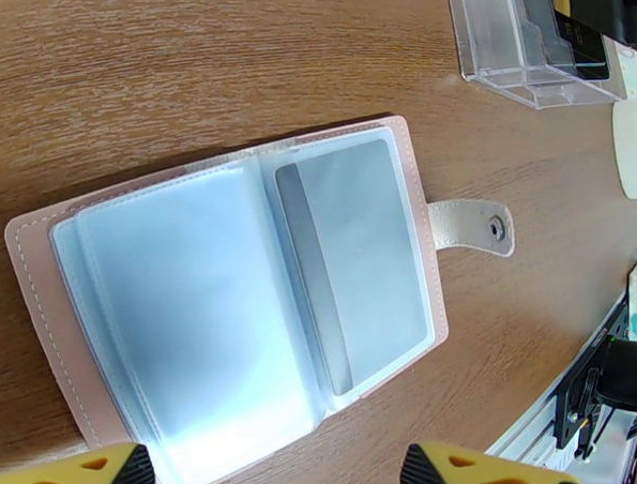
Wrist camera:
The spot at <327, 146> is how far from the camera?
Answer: Approximately 0.155 metres
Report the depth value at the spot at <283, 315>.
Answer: Approximately 0.142 metres
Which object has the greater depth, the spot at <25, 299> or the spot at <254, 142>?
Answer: The spot at <254, 142>
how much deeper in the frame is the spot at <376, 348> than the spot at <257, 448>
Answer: Approximately 0.030 metres
